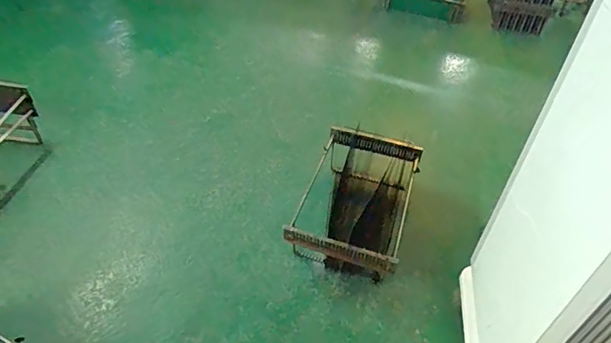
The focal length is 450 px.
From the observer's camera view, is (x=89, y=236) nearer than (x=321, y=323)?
No

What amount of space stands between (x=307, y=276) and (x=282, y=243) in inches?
7.62

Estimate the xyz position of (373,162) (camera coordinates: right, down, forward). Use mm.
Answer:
(314, -40, 2076)

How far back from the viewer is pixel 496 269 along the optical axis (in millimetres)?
1492

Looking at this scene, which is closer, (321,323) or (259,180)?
(321,323)

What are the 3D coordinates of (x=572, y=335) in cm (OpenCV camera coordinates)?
(55.3, 33.9, 93.3)

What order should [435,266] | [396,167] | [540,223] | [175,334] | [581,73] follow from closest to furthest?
[581,73] → [540,223] → [175,334] → [435,266] → [396,167]

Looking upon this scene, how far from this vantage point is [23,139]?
2.29 meters

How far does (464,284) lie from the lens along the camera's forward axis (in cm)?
174.2

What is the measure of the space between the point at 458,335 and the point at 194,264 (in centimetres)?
105.2

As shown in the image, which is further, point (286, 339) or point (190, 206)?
point (190, 206)

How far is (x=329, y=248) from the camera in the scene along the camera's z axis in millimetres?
1724

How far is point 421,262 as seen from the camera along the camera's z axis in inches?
73.24

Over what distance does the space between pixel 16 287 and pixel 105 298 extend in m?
0.34

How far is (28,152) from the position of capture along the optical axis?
7.366 ft

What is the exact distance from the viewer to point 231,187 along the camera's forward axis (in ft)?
7.11

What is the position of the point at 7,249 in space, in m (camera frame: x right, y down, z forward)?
(-1.187, 0.311, 1.817)

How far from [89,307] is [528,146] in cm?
161.5

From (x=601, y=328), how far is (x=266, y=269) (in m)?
1.22

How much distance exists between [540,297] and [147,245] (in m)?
1.49

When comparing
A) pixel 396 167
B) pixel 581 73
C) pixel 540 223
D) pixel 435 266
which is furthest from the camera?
pixel 396 167

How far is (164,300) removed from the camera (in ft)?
5.70

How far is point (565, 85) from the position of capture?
1.13m
